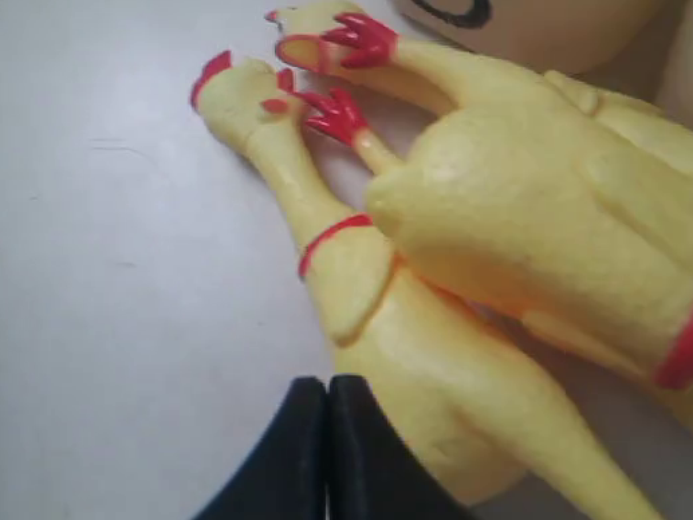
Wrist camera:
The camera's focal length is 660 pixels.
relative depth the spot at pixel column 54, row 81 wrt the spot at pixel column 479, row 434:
8 inches.
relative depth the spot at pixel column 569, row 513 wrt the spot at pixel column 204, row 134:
-4 inches.
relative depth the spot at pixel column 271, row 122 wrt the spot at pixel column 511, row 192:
5 inches.
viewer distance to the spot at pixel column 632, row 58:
14 inches.
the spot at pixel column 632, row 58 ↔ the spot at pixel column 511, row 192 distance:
8 inches.
